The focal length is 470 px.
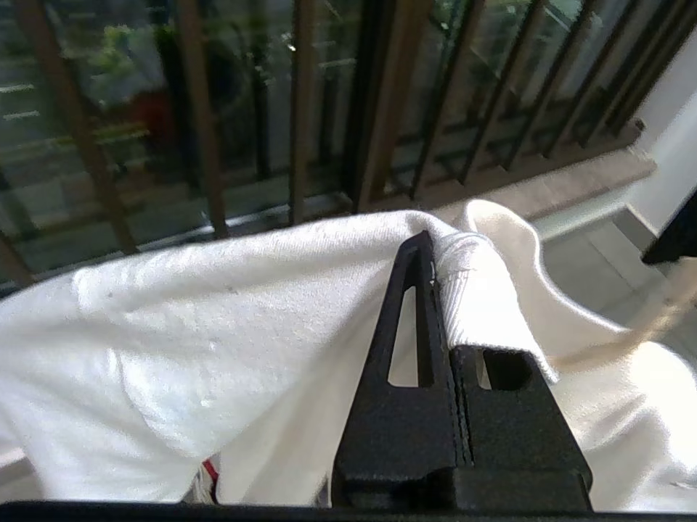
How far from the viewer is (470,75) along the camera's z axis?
790mm

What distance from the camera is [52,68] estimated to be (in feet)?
1.689

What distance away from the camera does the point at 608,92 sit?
1.094m

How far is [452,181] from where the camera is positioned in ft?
3.316

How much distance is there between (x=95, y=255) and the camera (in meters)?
0.742

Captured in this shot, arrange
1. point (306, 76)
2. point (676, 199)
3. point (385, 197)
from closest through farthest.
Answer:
point (306, 76) → point (385, 197) → point (676, 199)

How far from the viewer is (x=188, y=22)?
526mm

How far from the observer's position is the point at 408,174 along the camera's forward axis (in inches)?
36.67

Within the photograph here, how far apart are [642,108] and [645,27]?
13.74 inches

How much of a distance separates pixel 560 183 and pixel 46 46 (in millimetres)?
1053

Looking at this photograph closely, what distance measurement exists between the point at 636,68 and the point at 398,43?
0.734m

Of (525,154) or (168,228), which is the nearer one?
(168,228)

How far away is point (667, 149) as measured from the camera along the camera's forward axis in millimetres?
1325

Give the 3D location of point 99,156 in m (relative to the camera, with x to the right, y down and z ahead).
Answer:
(-0.304, -0.128, 0.614)

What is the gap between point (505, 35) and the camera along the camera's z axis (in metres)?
0.764

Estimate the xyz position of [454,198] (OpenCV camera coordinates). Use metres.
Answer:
(0.233, -0.137, 1.011)

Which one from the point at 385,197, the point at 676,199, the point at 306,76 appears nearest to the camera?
the point at 306,76

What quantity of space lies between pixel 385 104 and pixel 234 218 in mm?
311

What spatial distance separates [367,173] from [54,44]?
467 millimetres

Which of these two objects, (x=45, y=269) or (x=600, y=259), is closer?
(x=45, y=269)

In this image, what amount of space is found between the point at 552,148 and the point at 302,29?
0.742 m

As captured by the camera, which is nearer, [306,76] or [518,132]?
[306,76]

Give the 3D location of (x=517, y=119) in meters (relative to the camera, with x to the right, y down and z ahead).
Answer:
(0.355, -0.298, 0.961)
